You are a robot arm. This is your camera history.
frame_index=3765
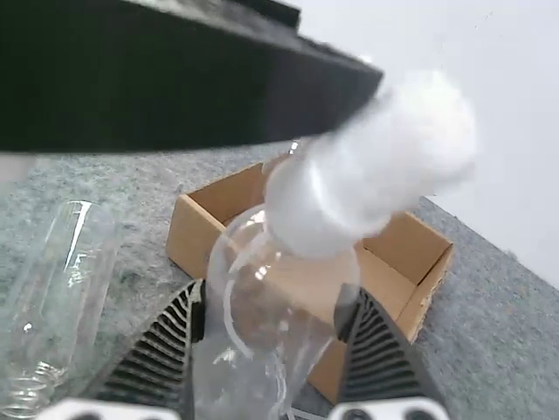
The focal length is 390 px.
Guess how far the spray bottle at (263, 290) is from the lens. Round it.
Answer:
11 centimeters.
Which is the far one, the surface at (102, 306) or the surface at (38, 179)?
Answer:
The surface at (38, 179).
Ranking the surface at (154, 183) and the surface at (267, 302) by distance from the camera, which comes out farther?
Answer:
The surface at (154, 183).
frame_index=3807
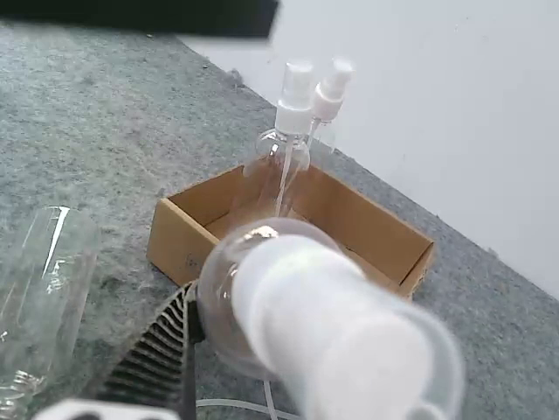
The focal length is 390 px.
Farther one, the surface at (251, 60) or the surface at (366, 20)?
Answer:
The surface at (251, 60).
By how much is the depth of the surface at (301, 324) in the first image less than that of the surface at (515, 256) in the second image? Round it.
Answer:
33 centimeters.
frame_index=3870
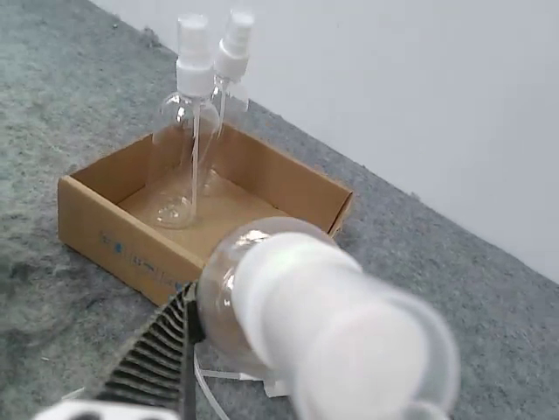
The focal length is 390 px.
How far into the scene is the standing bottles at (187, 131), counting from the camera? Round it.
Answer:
27 centimeters.
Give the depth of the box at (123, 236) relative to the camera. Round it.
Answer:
24 centimeters.
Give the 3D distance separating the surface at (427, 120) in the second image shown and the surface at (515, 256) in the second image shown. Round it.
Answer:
18 centimeters.
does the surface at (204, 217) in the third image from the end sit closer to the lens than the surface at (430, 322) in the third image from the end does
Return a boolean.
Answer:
True
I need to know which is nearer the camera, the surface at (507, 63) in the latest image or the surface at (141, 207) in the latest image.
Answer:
The surface at (141, 207) in the latest image.
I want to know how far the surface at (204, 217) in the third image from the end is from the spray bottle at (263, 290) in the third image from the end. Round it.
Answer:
14 centimeters.
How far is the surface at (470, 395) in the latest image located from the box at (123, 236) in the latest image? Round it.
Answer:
27 centimeters.
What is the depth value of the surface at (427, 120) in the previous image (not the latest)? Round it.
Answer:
45 centimeters.
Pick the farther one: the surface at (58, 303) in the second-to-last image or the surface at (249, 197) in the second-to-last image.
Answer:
The surface at (249, 197) in the second-to-last image.
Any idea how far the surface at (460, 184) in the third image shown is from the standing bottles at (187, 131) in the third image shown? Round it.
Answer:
32 centimeters.
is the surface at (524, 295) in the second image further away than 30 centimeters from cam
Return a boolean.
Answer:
True
